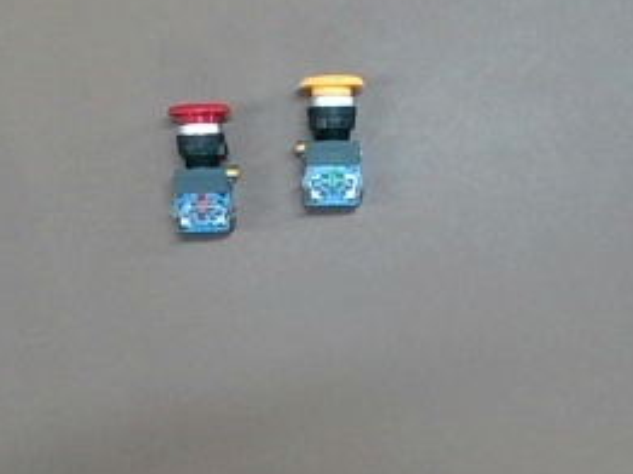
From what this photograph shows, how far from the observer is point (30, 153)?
1.963 ft

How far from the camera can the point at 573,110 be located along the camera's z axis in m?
0.592

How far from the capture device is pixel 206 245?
23.45 inches

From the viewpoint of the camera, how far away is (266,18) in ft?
1.954

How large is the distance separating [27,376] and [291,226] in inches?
7.74

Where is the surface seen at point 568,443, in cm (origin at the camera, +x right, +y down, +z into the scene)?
(16.1, 13.2, 58.9)

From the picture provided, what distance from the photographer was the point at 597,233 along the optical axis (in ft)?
1.938

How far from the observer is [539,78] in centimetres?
59.2

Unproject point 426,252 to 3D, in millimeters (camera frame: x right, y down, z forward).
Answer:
(68, 11, 593)

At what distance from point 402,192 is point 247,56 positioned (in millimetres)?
126

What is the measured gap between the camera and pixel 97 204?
597mm

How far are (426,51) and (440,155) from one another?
0.063 meters

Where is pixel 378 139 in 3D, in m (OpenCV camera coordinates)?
(0.038, -0.059, 0.594)

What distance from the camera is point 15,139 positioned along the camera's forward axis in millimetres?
599

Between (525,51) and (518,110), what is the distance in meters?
0.035

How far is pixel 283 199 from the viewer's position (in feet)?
1.952

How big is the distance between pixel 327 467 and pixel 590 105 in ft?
0.913

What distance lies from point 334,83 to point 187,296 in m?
0.159
